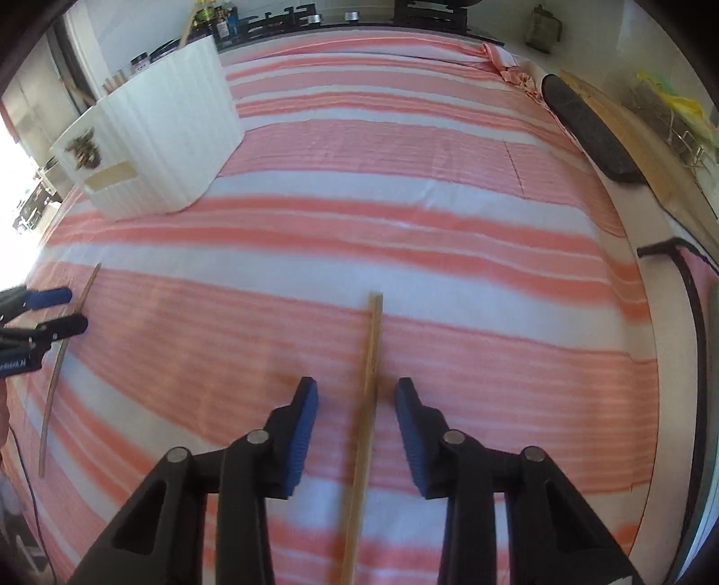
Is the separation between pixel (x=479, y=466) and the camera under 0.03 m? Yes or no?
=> No.
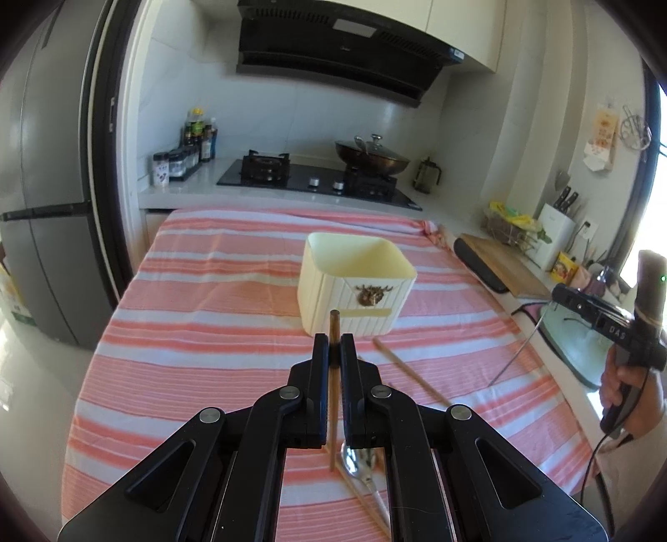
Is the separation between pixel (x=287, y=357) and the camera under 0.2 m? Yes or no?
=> No.
